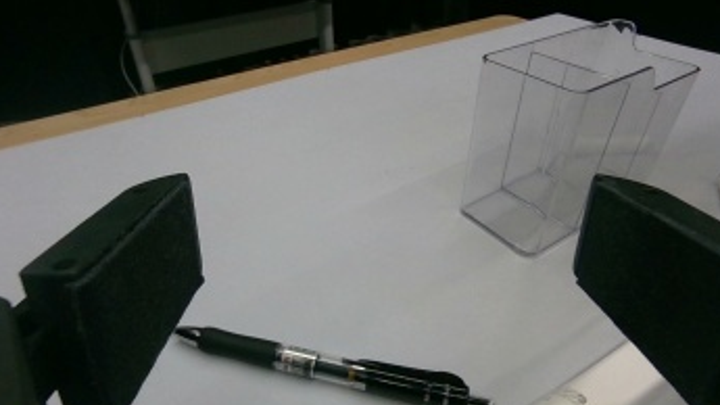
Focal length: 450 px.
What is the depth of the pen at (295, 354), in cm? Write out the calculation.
Real size: about 14.3 cm
Endpoints: (187, 328), (491, 403)
Size in pixels = sqrt((491 - 187)^2 + (403 - 328)^2) = 313 px
Depth = focal length * real size / size in pixels = 450 * 14.3 / 313 = 20.6 cm
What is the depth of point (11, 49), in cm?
156.5
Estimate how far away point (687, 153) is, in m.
0.354
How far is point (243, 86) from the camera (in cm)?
52.7
